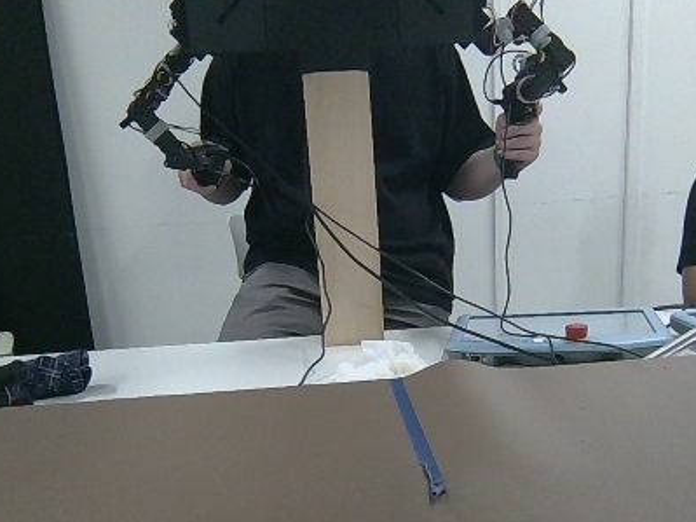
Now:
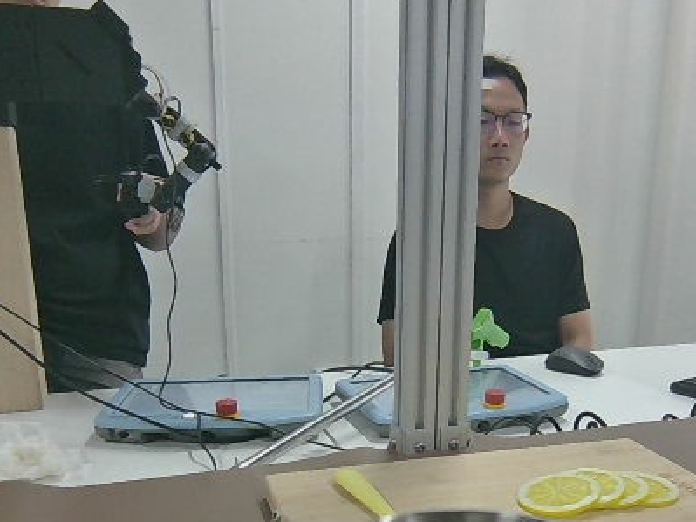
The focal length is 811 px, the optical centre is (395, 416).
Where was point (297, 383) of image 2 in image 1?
[632, 315]
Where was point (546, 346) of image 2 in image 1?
out of view
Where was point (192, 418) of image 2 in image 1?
[542, 341]
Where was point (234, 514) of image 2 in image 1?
[689, 389]
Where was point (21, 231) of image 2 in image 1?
[374, 170]
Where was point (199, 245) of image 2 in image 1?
[474, 208]
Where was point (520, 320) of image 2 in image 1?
out of view
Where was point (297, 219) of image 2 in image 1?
[570, 177]
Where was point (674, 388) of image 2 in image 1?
out of view
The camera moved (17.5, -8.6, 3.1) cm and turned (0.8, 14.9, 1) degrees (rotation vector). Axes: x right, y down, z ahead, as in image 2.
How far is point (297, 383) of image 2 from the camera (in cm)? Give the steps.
In image 1: (632, 315)
Lens distortion: small
With the camera's turn undone = (632, 315) rotated by (-0.8, -14.9, -1) degrees = (413, 328)
Parallax in x = 413 - 297 = 116 px
Pixels from centre = 413 - 395 = 18 px
Depth = (focal length * move right - pixels from centre * move ahead) / parallax = (811 * 17.5 - 18 * 3.1) / 116 = (14192.5 - 55.8) / 116 = 14136.7 / 116 = 121.9 cm
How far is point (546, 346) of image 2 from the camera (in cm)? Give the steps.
In image 1: out of view, so can't triangulate
Depth by eye ≈ 185.6 cm
